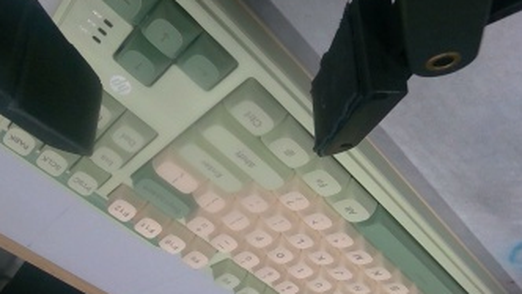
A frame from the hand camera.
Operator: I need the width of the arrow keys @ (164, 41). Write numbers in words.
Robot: Seventeen millimetres
